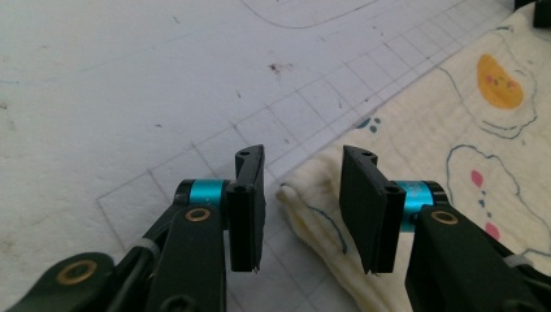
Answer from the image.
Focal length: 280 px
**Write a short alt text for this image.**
A black two-jaw gripper with blue parts reaches toward the corner of a cream patterned cloth on a white surface marked with grid lines.

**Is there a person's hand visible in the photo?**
No, there is no hand in view.

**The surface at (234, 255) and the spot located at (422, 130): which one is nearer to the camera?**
The surface at (234, 255).

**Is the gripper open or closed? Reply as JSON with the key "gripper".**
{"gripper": "open"}

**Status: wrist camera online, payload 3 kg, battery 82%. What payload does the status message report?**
3 kg

